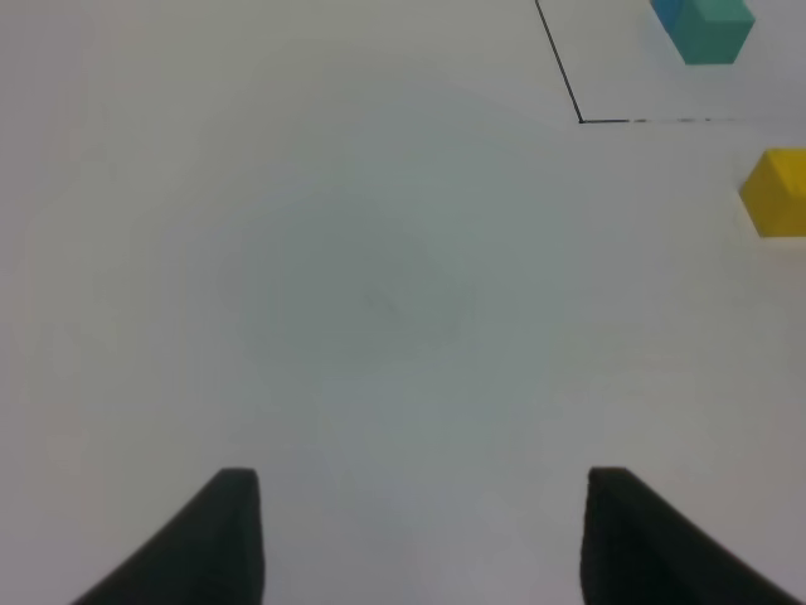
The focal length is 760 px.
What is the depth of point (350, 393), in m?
0.395
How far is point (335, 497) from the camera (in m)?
0.360
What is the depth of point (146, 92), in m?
0.533
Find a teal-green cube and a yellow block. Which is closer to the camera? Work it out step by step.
Teal-green cube: pixel (709, 32), depth ≈ 57.0 cm
Yellow block: pixel (773, 192), depth ≈ 47.1 cm
Compare the depths: 47.1 < 57.0
Closer: yellow block
